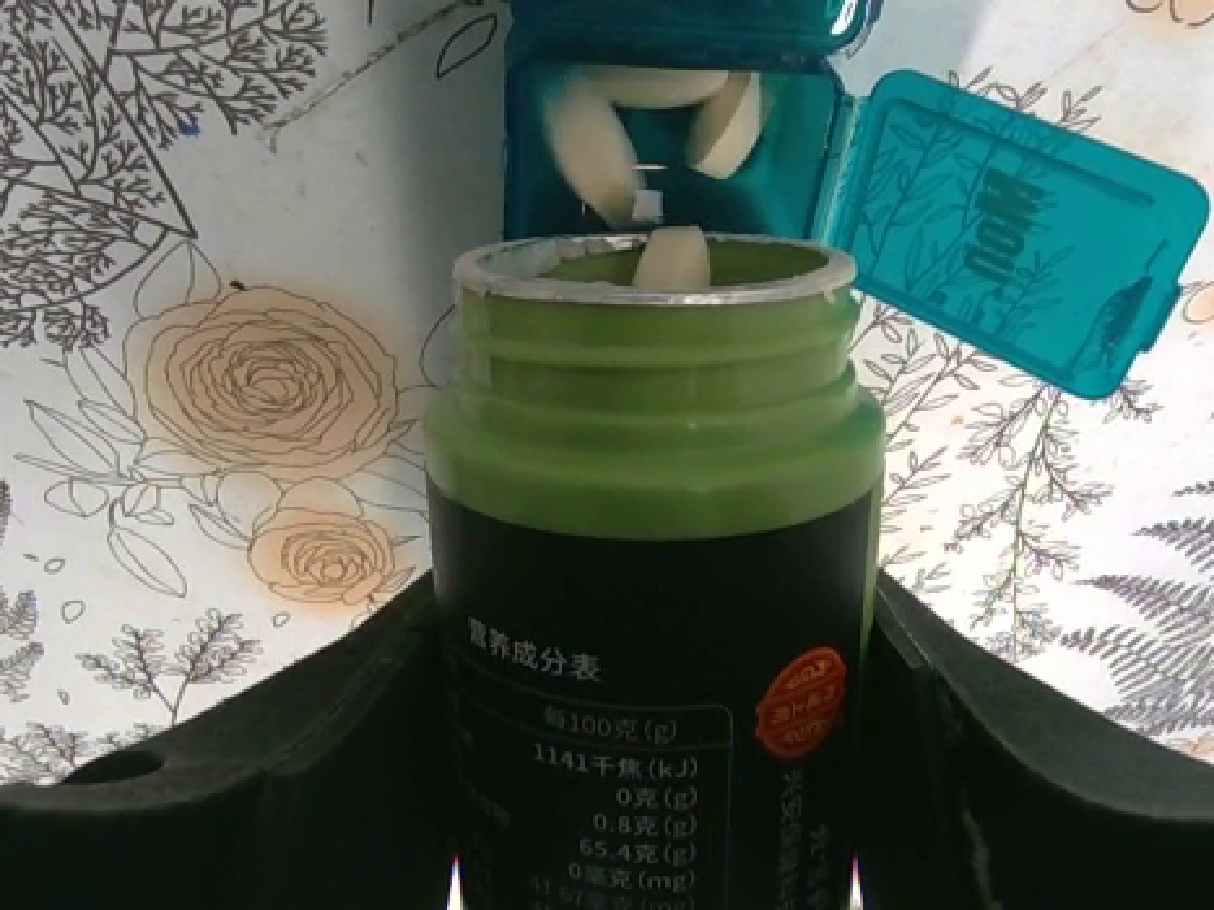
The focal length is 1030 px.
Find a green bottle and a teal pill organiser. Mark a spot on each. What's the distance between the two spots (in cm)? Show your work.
Green bottle: pixel (653, 461), depth ≈ 9.0 cm
Teal pill organiser: pixel (1022, 235), depth ≈ 11.2 cm
Gap in the image plane ≈ 4.7 cm
Depth gap = 11.2 - 9.0 = 2.2 cm
Total distance = √(gap in the image plane² + depth gap²) = √(4.7² + 2.2²) = 5.2 cm
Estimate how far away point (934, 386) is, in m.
0.180
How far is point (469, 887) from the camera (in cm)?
11.5
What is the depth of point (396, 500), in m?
0.180
